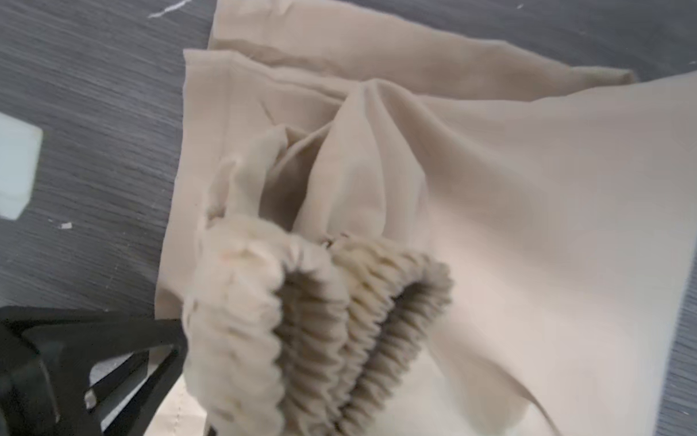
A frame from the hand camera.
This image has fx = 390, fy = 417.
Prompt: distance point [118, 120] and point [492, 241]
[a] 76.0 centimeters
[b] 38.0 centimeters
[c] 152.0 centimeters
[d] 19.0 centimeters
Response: d

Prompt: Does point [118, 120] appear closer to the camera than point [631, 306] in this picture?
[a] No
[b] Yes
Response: b

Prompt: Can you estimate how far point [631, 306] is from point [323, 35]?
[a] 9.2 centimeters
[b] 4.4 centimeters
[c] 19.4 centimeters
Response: c

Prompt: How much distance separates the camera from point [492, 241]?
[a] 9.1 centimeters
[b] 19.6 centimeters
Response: b

